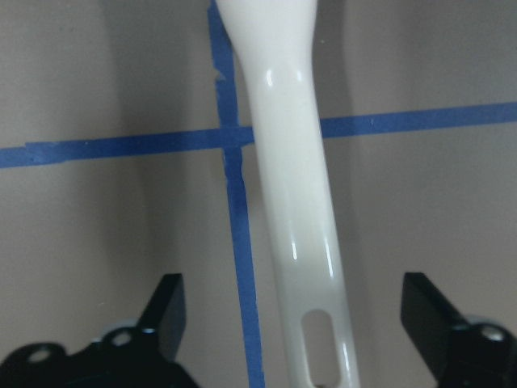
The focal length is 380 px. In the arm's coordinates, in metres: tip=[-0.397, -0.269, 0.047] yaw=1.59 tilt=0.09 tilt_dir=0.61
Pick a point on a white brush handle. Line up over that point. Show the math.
White brush handle: pixel (270, 31)
Going straight down, the gripper lands at: (292, 284)
Error right in the picture ≈ -0.007 m
Error up in the picture ≈ 0.098 m
Picture right, in the arm's axes = (cos(yaw), sin(yaw)) = (cos(1.59), sin(1.59)) = (-0.019, 1.000)
Picture up, in the arm's axes = (-sin(yaw), cos(yaw)) = (-1.000, -0.019)
Move = error right × picture right + error up × picture up = -0.007 × (-0.019, 1.000) + 0.098 × (-1.000, -0.019) = (-0.098, -0.009) m
Target = tip + move = (-0.397, -0.269) + (-0.098, -0.009) = (-0.495, -0.278) m
Distance to move = √((-0.098)² + (-0.009)²) = 0.098 m
Lined up before moving (within 0.02 m)? 0.098 ≥ 0.02, so no
